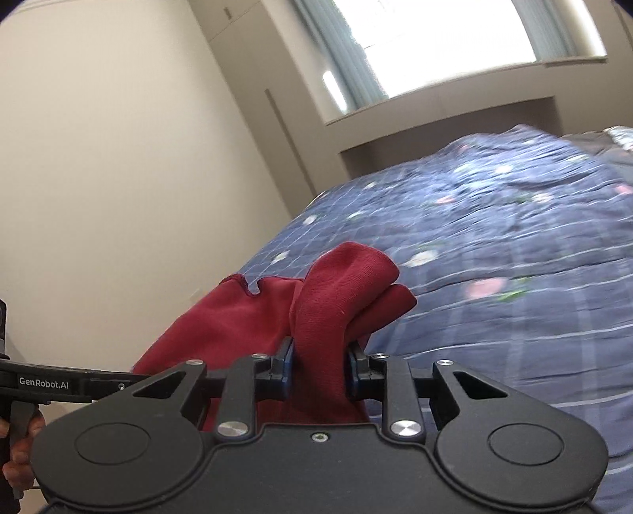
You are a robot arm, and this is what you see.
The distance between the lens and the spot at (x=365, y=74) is 172.0 centimetres.
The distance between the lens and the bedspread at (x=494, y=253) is 34.1 centimetres.
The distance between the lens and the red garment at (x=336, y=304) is 13.2 centimetres.
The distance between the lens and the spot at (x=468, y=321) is 26.7 centimetres.
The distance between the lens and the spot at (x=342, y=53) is 168.4 centimetres.
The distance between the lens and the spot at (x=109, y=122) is 104.4 centimetres.
